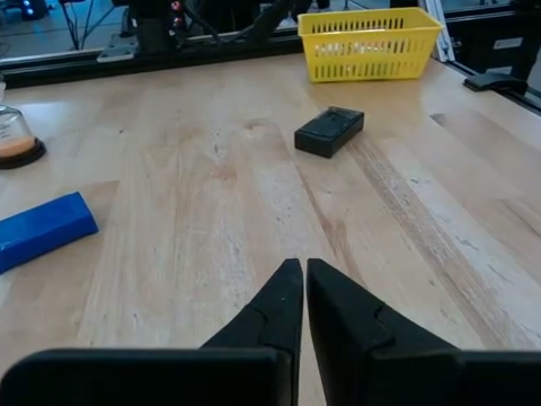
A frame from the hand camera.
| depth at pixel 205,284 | 19.9 centimeters. |
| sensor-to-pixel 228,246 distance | 22.1 centimeters. |
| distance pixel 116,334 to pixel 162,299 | 2.8 centimeters. |
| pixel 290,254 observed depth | 21.3 centimeters. |
